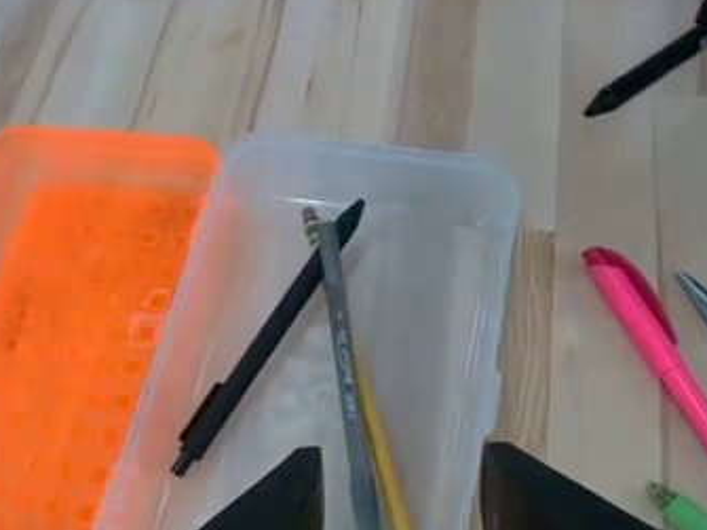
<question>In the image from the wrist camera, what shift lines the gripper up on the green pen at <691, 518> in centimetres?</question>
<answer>Right: 11.6 cm; down: 8.4 cm.</answer>
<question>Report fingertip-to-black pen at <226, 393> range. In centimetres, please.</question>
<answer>Roughly 18.7 cm.</answer>
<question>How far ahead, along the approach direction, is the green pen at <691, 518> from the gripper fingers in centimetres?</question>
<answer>Roughly 11.9 cm.</answer>
